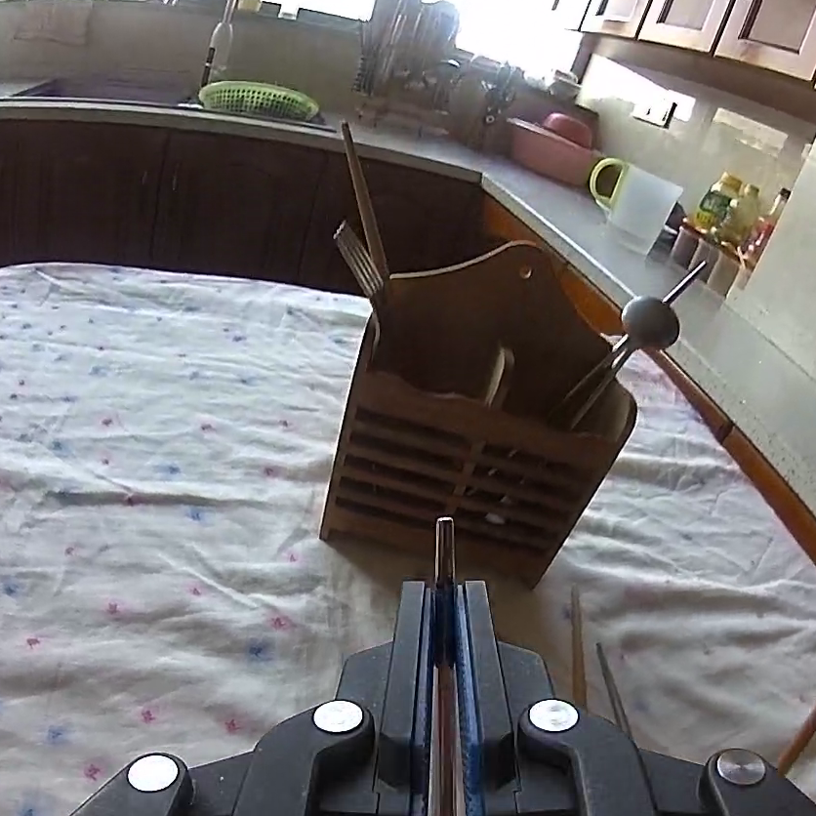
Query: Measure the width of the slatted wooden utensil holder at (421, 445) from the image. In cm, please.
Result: 15.4 cm
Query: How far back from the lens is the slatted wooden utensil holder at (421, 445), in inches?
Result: 13.2 in
